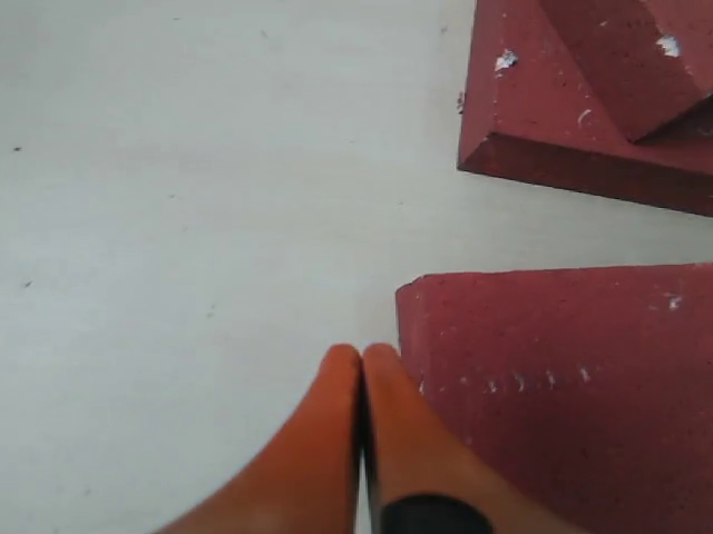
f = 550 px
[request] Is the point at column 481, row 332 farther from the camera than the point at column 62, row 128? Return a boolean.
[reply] False
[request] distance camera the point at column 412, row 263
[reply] 0.282 metres.
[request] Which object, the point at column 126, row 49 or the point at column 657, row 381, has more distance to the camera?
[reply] The point at column 126, row 49.
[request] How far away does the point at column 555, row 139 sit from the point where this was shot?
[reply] 0.256 metres.
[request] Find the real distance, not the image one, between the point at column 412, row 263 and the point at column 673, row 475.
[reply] 0.143 metres.
